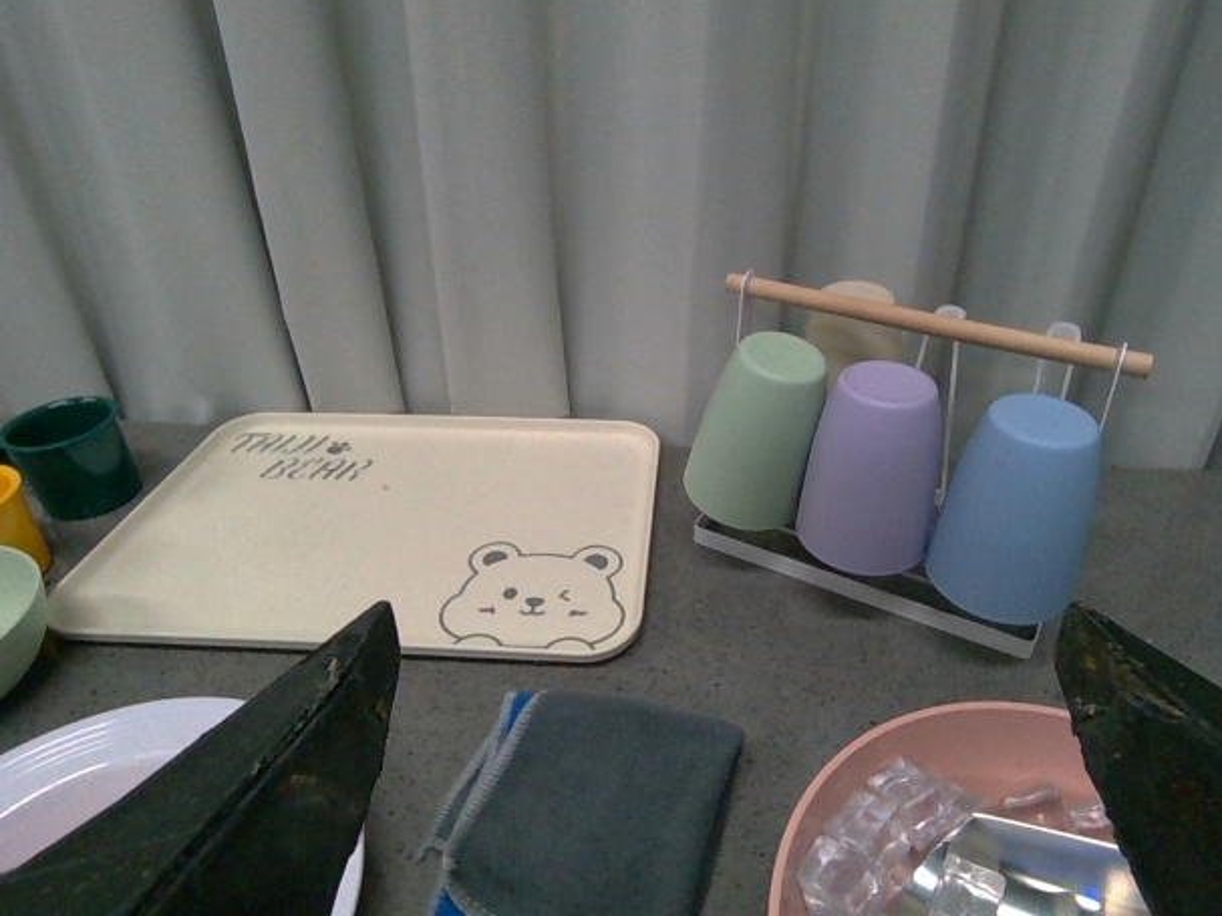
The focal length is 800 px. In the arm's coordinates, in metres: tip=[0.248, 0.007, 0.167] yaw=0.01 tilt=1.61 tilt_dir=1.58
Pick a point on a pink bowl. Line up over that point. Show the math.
Pink bowl: at (828, 806)
Where the gripper would land: below the picture
Error right in the picture ≈ 0.057 m
Error up in the picture ≈ 0.132 m
Picture right, in the arm's axes = (cos(yaw), sin(yaw)) = (cos(0.01), sin(0.01)) = (1.000, 0.010)
Picture up, in the arm's axes = (-sin(yaw), cos(yaw)) = (-0.010, 1.000)
Move = error right · picture right + error up · picture up = 0.057 · (1.000, 0.010) + 0.132 · (-0.010, 1.000) = (0.056, 0.133) m
Target = tip + move = (0.248, 0.007) + (0.056, 0.133) = (0.304, 0.140) m
Length of the move = √(0.056² + 0.133²) = 0.144 m
Lined up before moving (within 0.02 m)? 0.144 ≥ 0.02, so no
